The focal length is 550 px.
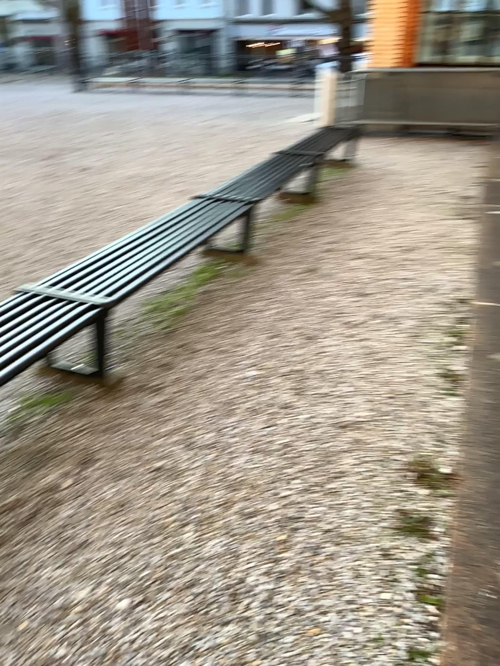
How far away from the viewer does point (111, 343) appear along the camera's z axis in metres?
3.19

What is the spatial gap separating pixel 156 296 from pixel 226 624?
2.52 metres

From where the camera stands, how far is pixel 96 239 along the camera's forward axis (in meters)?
4.72

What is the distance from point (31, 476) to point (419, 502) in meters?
1.54

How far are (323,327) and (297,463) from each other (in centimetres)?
124

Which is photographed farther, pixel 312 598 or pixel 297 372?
pixel 297 372

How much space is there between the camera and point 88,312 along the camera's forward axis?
8.48 feet

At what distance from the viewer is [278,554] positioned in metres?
1.88

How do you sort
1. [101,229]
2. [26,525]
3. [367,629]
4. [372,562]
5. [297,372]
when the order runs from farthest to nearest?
[101,229] > [297,372] > [26,525] > [372,562] > [367,629]

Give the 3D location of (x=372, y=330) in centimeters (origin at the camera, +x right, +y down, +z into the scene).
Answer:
(75, 3, 335)

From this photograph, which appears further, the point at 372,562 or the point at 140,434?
the point at 140,434

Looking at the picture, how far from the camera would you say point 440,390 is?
9.13ft

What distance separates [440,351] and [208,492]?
5.45ft

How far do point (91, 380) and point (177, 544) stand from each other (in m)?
1.22

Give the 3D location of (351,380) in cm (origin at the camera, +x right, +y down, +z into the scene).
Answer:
(53, 28, 287)

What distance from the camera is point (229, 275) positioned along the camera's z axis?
4.16 metres

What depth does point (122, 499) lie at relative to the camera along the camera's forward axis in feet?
6.95

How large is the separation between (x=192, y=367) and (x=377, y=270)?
188 centimetres

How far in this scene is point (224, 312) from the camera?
3.60 m

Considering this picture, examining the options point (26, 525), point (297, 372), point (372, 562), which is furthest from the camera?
point (297, 372)

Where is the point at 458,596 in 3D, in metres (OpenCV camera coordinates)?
(0.66, 0.86, 1.75)

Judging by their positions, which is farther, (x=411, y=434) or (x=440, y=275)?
(x=440, y=275)

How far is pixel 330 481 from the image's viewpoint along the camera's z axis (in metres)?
2.21
